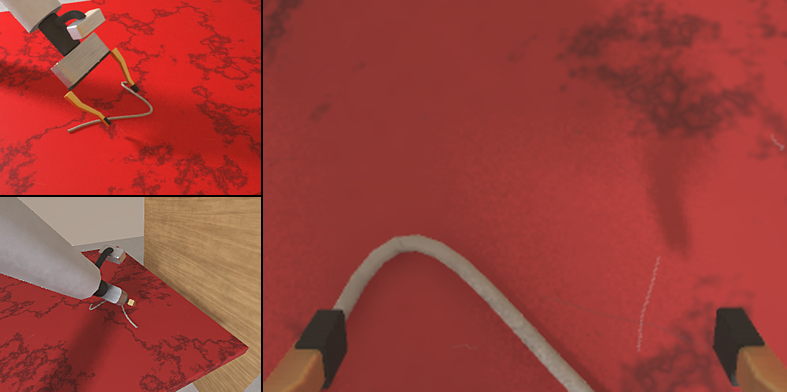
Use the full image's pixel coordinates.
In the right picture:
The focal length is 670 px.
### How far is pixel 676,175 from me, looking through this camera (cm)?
22 centimeters.

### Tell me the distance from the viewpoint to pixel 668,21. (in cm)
25 centimeters.

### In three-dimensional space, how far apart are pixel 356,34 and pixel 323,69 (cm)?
2 centimeters.

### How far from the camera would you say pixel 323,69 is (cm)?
26 centimeters.

